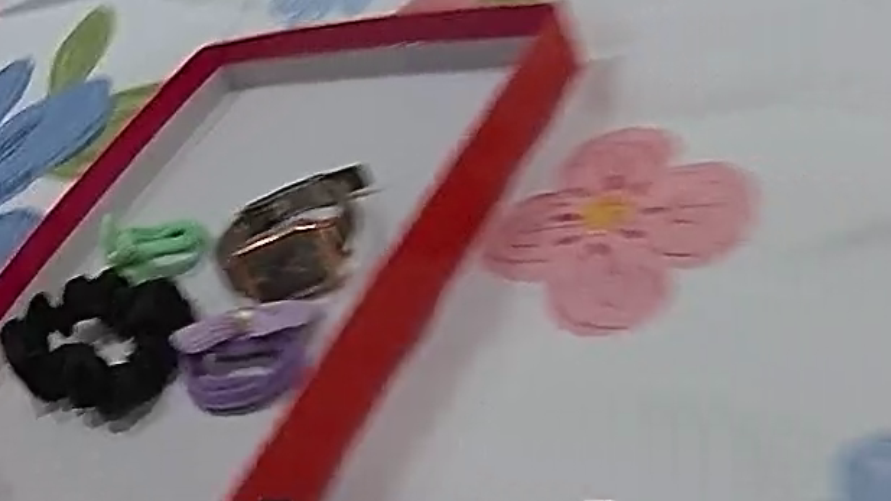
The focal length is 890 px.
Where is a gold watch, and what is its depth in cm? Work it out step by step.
Pixel: (293, 237)
Edge pixels: (222, 276), (358, 218)
Apparent size = sqrt((358 - 222)^2 + (276 - 218)^2) = 148 px
Actual size ≈ 5.0 cm
Distance from the camera = focal length * actual size / apparent size = 890 * 5.0 / 148 = 30.1 cm
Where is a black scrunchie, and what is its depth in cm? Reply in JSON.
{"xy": [94, 345], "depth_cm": 32.9}
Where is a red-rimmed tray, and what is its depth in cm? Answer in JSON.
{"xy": [407, 288], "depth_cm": 25.9}
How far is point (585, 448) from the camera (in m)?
0.219
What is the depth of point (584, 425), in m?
0.224
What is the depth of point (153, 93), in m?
0.453
